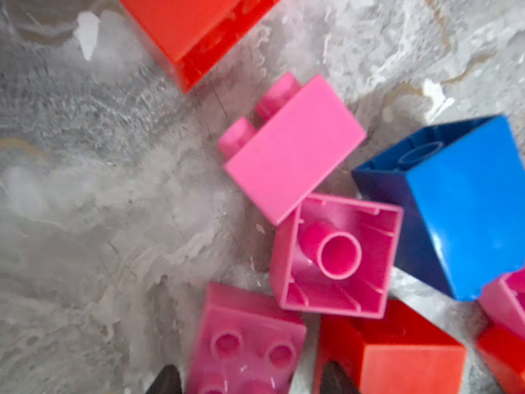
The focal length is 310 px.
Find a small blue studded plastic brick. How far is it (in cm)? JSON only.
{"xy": [451, 172], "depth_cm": 8.2}
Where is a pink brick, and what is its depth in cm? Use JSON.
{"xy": [281, 159], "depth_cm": 7.6}
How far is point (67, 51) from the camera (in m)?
0.095
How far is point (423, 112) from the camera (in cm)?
11.2
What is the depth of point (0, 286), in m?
0.100
